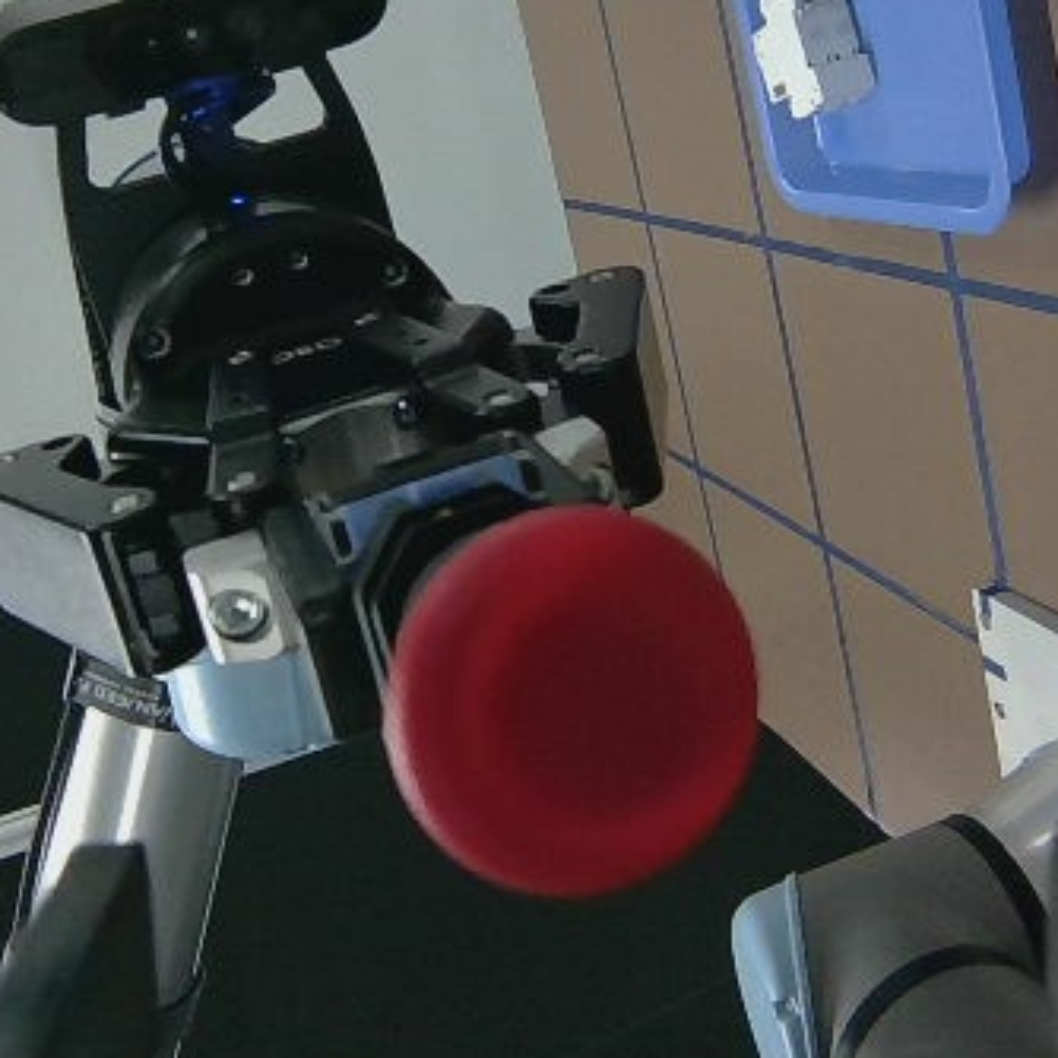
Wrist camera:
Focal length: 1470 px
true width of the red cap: 0.038 meters
